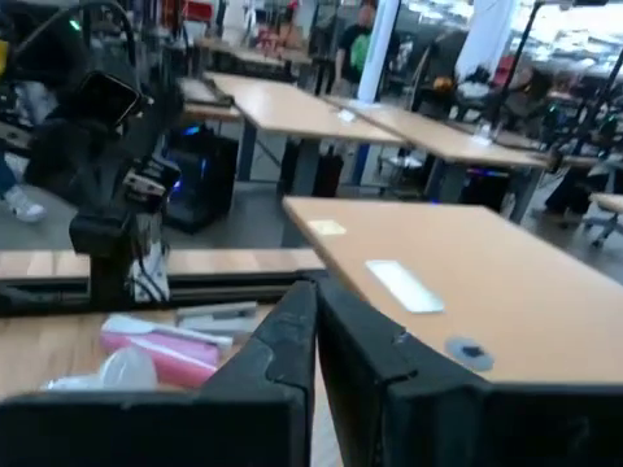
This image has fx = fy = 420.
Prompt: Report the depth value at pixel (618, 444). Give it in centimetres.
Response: 3.7 centimetres.

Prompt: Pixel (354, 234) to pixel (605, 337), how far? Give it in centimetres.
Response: 51.1 centimetres.

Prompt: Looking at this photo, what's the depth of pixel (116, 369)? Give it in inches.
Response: 15.8 inches.

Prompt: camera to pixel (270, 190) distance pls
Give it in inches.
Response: 119.3 inches.

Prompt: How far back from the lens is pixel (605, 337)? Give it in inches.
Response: 32.3 inches.

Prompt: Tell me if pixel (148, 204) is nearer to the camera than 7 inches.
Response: No.

